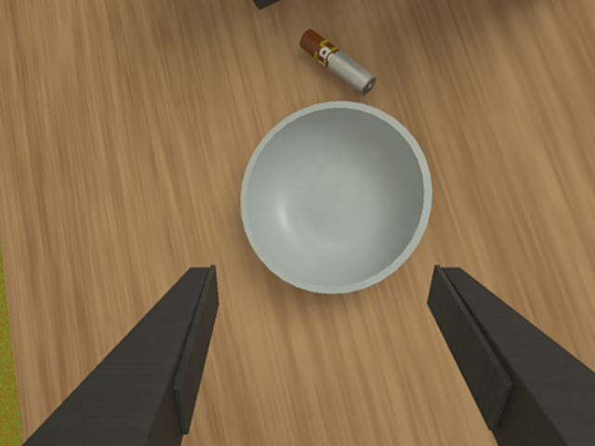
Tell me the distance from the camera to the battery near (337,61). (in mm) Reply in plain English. From the viewpoint of this photo, the battery near (337,61) is 194 mm away.
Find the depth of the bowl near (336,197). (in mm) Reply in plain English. From where the picture was taken, the bowl near (336,197) is about 193 mm away.
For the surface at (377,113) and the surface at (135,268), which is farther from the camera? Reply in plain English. Comparing the surface at (135,268) and the surface at (377,113), the more distant object is the surface at (135,268).
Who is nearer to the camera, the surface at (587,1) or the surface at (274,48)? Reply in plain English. Looking at the surface at (587,1) and the surface at (274,48), the camera sits closer to the surface at (587,1).
